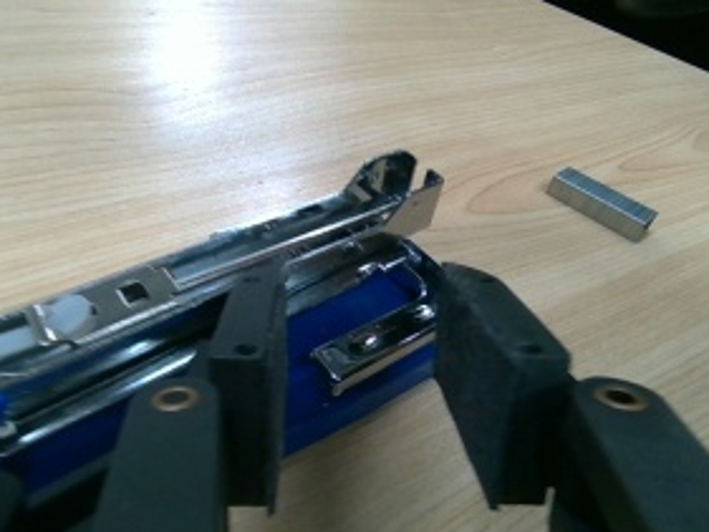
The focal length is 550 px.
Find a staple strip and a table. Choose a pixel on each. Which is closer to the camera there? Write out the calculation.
Staple strip: pixel (601, 202), depth ≈ 19.3 cm
Table: pixel (187, 54), depth ≈ 26.7 cm
Comparison: 19.3 < 26.7
Answer: staple strip
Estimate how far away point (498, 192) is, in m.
0.203
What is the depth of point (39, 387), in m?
0.089
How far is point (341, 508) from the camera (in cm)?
10.7
